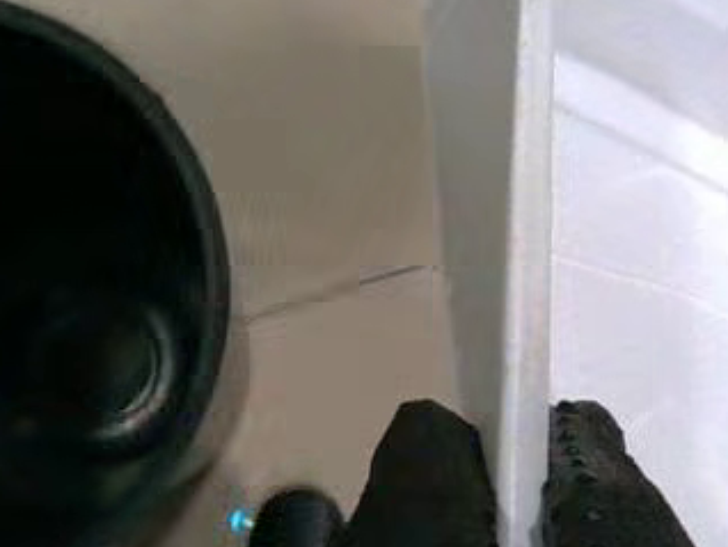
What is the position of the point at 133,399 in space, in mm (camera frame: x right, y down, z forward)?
(-158, 87, 643)

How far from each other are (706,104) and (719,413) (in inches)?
2.82

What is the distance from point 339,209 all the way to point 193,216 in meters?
0.241

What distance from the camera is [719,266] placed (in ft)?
0.603

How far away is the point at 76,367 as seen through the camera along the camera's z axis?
638 mm

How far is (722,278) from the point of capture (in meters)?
0.182

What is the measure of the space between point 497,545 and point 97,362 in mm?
606

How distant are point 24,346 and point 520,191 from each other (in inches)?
23.44

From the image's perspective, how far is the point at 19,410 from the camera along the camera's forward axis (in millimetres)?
628

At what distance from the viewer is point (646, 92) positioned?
0.193m

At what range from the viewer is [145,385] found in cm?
64.6

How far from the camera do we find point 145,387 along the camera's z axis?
64.5cm

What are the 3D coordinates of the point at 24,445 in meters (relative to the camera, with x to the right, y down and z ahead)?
(-0.227, 0.115, 0.622)

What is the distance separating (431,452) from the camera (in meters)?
0.073

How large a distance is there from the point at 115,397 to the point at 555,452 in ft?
1.964

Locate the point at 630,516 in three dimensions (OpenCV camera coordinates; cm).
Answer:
(2.1, 1.9, 6.8)

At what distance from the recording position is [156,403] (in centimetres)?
64.4
